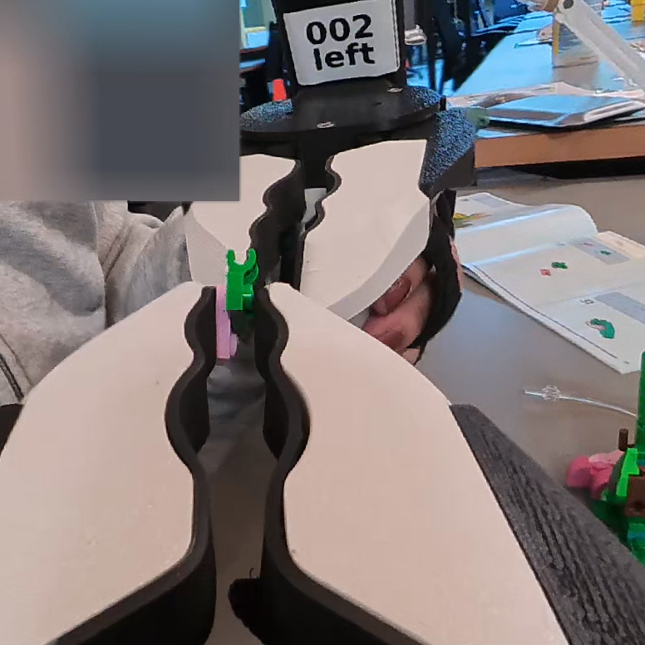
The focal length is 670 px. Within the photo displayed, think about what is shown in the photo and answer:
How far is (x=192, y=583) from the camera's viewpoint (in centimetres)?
7.0

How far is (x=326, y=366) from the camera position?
10.4 centimetres

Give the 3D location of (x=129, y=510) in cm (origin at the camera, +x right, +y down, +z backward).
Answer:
(-2.3, 2.2, -7.6)

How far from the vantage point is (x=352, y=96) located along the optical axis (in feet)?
0.828

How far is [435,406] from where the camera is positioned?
97 millimetres

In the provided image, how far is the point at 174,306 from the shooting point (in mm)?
115

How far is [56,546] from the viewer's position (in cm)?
7.1

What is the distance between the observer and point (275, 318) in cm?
11.6

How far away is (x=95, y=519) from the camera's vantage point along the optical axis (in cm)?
7.4

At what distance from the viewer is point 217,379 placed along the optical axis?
334 mm
